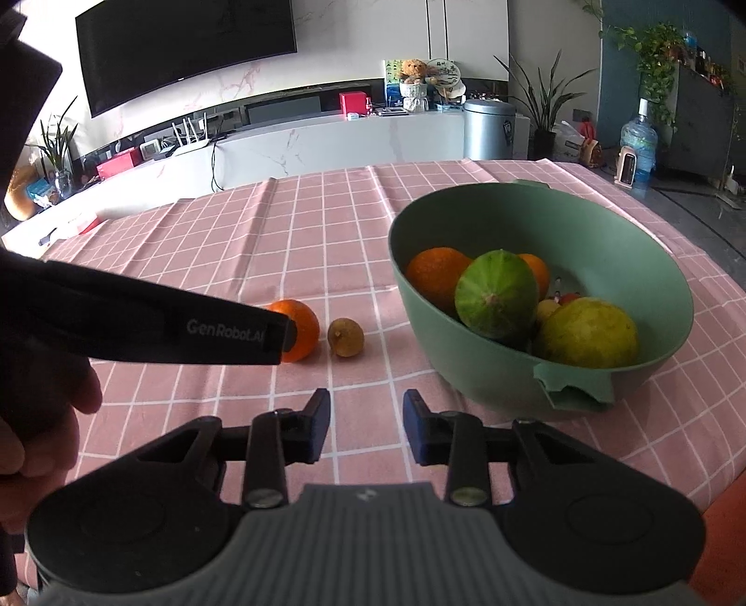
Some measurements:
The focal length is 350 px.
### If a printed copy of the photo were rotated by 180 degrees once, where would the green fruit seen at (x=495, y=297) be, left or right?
left

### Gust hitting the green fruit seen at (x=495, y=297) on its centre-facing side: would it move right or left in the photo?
right

